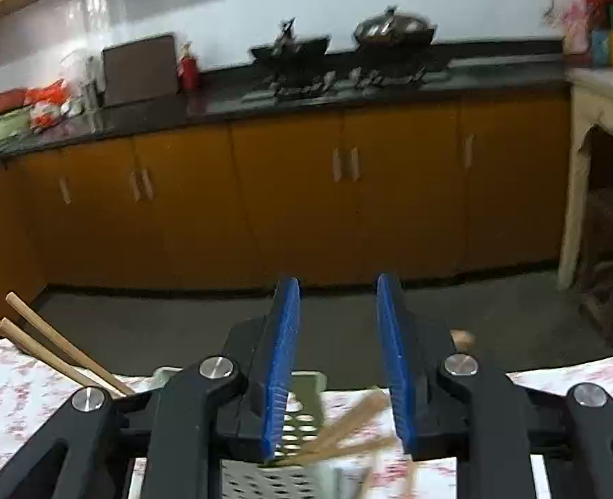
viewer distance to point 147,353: 1.5m.
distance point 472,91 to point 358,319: 0.9m.
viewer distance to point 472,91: 1.2m.
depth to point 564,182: 1.3m.
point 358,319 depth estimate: 1.5m.
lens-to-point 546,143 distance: 1.2m.
